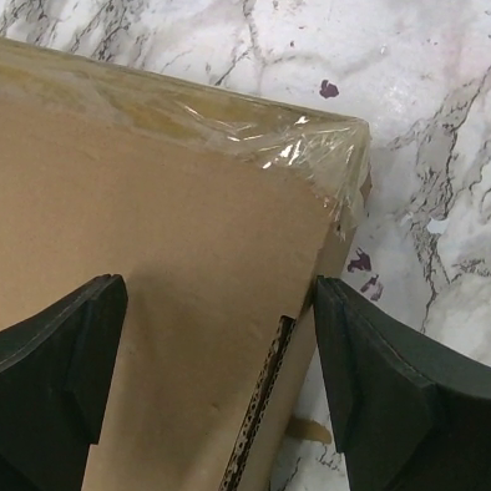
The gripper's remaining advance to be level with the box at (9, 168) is 51 mm.
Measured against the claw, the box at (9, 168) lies left.
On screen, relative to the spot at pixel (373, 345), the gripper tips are higher.
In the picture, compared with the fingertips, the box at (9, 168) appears higher.
